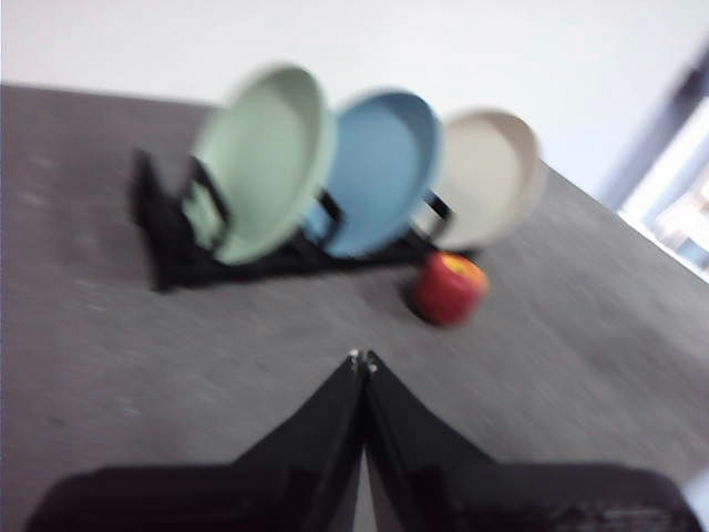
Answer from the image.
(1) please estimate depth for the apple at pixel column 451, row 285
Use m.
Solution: 0.509 m.
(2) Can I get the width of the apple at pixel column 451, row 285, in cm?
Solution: 6.8 cm.
